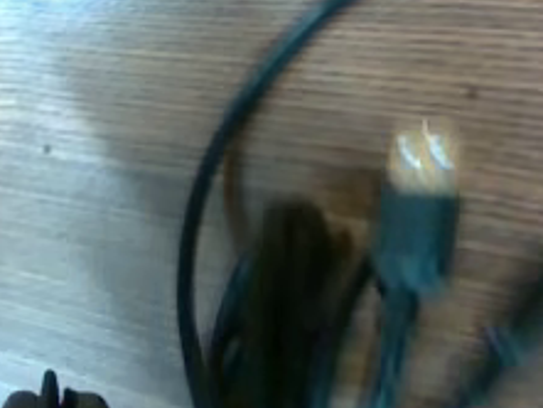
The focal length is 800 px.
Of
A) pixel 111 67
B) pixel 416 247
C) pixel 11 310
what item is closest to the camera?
pixel 416 247

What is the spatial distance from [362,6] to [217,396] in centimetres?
12.5

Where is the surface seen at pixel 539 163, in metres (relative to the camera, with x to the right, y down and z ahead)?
(0.067, -0.011, 0.230)

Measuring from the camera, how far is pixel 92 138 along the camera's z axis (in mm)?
270

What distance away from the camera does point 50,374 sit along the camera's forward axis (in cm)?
29.1

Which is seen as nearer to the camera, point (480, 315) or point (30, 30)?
point (480, 315)

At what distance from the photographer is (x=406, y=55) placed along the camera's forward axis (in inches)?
9.23

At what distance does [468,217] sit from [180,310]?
0.09m

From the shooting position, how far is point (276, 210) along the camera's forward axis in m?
0.25

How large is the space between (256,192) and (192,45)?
50 mm

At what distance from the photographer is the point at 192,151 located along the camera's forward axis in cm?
25.9

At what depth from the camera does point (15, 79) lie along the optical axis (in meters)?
0.28

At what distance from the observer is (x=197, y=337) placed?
0.881 feet

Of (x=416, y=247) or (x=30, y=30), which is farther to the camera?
(x=30, y=30)

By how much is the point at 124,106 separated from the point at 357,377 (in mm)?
110

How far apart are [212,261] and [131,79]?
6.5cm

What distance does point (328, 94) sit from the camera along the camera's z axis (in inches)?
9.57

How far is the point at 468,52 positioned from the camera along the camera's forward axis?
0.754ft

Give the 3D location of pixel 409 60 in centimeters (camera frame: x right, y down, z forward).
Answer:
(3.6, -4.0, 23.5)

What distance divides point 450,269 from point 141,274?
97mm

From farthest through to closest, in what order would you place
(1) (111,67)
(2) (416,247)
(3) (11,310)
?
(3) (11,310)
(1) (111,67)
(2) (416,247)

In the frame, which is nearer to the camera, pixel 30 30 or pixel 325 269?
pixel 325 269

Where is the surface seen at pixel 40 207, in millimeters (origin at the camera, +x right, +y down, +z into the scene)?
(-83, 2, 282)
